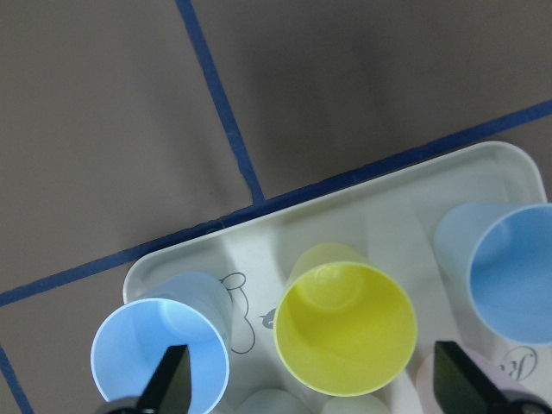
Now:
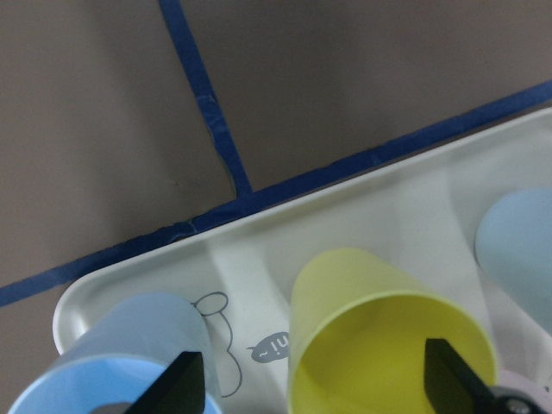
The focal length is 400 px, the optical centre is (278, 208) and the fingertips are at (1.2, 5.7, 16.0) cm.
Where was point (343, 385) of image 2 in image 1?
[324, 340]
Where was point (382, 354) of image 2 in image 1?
[356, 321]
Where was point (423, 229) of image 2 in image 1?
[393, 232]
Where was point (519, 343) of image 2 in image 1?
[475, 325]
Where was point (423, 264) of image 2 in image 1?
[394, 258]
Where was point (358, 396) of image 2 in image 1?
[333, 347]
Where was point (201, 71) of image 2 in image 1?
[230, 115]
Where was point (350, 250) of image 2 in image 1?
[335, 245]
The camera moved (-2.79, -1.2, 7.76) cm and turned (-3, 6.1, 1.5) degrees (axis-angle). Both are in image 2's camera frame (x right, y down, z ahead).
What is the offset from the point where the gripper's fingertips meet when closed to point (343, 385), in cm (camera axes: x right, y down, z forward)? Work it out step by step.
In image 1: (324, 340)
Lens distortion: small
With the camera's turn undone = (324, 340) rotated by (3, -6.1, -1.5) degrees = (284, 316)
Parallax in y = 316 - 385 = -69 px
Pixels from centre = 316 - 208 = 108 px
Depth = (focal length * move down - pixels from centre * move ahead) / parallax = (400 * (-1.2) - 108 * 7.76) / (-69) = (-480 - 838.08) / (-69) = -1318.08 / (-69) = 19.1 cm
Right of the camera = (x - centre x) * depth / focal length = (343 - 278) * 19.1 / 400 = 3.1 cm
Down from the camera = (y - centre y) * depth / focal length = (385 - 208) * 19.1 / 400 = 8.5 cm
From the fingertips = (right, down, depth) - fingertips = (3.1, 8.5, 19.1) - (1.2, 5.7, 16.0) = (1.9, 2.8, 3.1) cm
Would the fingertips close on that exact spot? no
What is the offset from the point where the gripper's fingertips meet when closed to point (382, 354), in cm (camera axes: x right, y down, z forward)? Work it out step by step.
In image 1: (356, 321)
Lens distortion: small
With the camera's turn undone = (356, 321) rotated by (3, -6.1, -1.5) degrees = (314, 296)
Parallax in x = 314 - 382 = -68 px
Pixels from centre = 314 - 278 = 36 px
Depth = (focal length * move right - pixels from centre * move ahead) / parallax = (400 * (-2.79) - 36 * 7.76) / (-68) = (-1116 - 279.36) / (-68) = -1395.36 / (-68) = 20.5 cm
Right of the camera = (x - centre x) * depth / focal length = (382 - 278) * 20.5 / 400 = 5.3 cm
Down from the camera = (y - centre y) * depth / focal length = (354 - 208) * 20.5 / 400 = 7.5 cm
From the fingertips = (right, down, depth) - fingertips = (5.3, 7.5, 20.5) - (1.2, 5.7, 16.0) = (4.1, 1.8, 4.5) cm
Would the fingertips close on that exact spot? no
